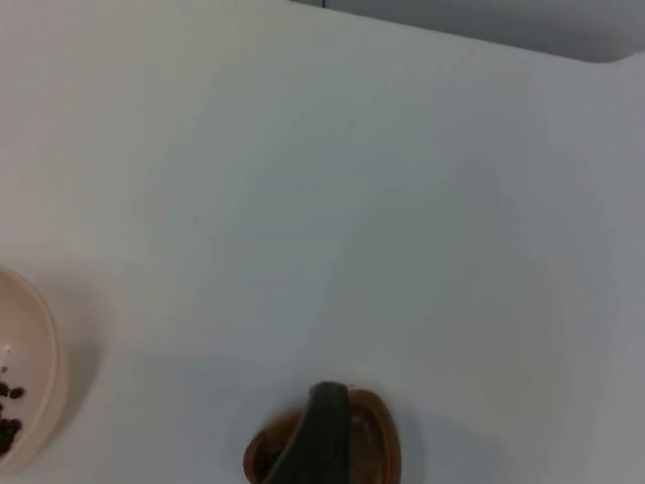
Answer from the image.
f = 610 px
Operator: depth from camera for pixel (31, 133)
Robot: Around 0.517 m.
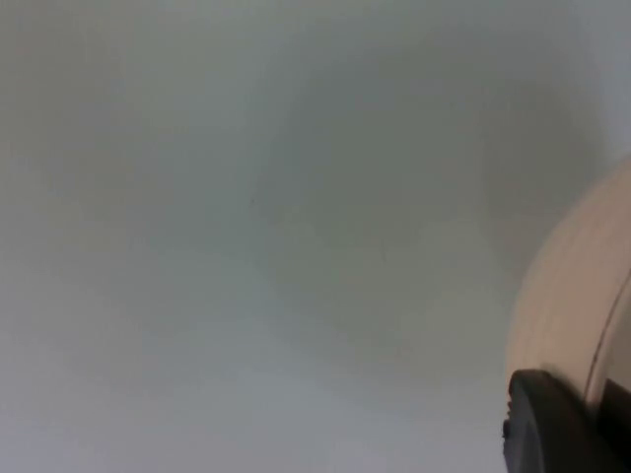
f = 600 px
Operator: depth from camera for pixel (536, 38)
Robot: Around 0.243 m.
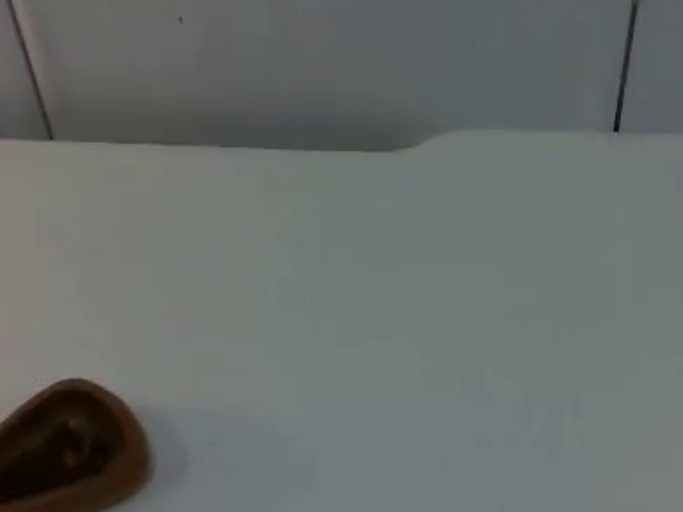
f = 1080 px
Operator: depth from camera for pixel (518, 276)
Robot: Around 0.641 m.
